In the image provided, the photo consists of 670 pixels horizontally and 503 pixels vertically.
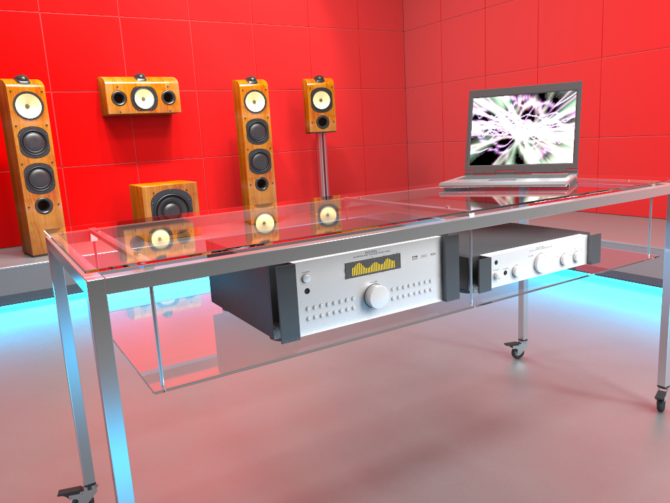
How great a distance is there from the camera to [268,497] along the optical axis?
1.42 metres

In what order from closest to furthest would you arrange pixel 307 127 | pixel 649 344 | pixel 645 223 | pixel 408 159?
pixel 649 344 → pixel 645 223 → pixel 307 127 → pixel 408 159

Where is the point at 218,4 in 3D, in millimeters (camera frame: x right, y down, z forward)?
(-876, -1857, 4374)

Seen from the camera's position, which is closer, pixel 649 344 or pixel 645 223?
pixel 649 344

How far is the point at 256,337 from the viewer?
1132mm

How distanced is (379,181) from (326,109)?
1.21m

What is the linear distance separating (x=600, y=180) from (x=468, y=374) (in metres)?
0.81

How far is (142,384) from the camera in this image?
2142 mm

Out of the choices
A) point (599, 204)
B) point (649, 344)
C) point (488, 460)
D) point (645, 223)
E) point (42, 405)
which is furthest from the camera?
point (645, 223)

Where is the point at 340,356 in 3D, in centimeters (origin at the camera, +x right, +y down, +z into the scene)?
(2, 42, 230)

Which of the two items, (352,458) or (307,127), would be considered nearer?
(352,458)

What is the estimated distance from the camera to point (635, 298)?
2830 mm

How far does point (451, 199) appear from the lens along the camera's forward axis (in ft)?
4.62

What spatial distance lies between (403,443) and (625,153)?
287 cm

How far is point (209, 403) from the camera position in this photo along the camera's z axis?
76.9 inches

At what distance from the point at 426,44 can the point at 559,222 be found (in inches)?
88.3

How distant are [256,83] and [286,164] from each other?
35.8 inches

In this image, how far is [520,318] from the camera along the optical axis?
215 cm

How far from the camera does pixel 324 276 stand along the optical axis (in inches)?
42.7

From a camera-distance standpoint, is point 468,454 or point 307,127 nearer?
point 468,454

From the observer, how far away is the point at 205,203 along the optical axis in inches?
178

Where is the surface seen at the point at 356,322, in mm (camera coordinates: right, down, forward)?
(43, 139, 1138)

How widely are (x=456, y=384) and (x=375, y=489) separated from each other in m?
0.66
